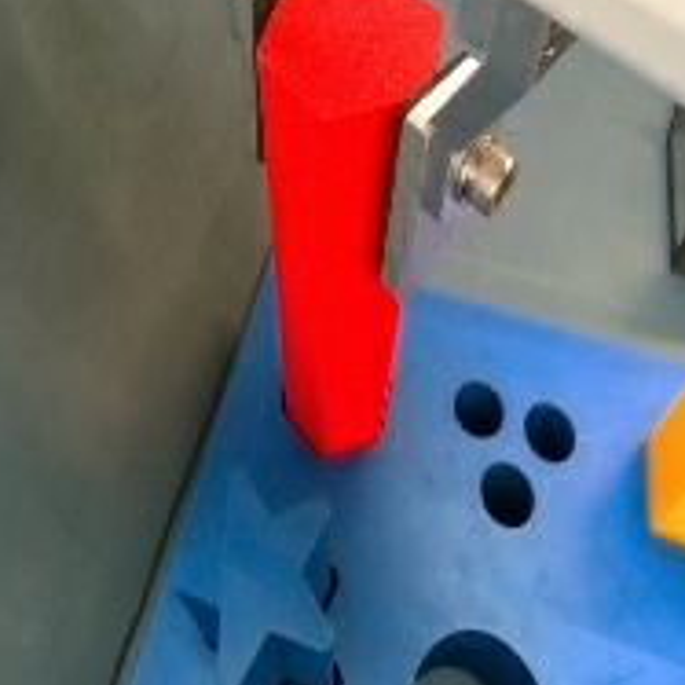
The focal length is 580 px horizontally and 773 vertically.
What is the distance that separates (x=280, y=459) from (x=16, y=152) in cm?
13.5

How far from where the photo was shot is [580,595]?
196 mm

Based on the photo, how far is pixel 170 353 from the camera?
25.2cm

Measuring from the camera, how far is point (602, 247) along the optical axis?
1.054ft

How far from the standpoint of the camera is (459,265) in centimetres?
31.4

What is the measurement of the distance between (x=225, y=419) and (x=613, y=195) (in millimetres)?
249

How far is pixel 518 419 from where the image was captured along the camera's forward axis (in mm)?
222

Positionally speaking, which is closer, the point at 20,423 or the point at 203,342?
the point at 20,423

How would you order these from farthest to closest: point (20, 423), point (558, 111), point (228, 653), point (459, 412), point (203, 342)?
point (558, 111), point (203, 342), point (459, 412), point (20, 423), point (228, 653)

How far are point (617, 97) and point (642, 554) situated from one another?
9.99 inches

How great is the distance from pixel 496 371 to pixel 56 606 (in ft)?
0.58

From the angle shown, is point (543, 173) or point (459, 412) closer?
point (459, 412)

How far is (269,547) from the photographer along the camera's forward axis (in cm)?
14.8

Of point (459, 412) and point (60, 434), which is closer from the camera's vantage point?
point (60, 434)

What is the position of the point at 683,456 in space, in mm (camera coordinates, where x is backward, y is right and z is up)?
(-189, 107, -27)

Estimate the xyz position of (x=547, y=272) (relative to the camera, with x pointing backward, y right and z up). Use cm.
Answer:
(-31.4, 10.9, 2.8)

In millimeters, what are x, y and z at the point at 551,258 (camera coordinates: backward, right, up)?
(-317, 113, 35)

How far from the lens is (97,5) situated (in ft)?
0.79

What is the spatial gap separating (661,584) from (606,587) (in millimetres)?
18

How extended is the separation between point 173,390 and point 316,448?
8.0 centimetres

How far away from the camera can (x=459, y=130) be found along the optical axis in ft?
0.36

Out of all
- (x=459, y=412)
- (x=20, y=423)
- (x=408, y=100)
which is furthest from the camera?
(x=459, y=412)

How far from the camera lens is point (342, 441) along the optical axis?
0.660ft
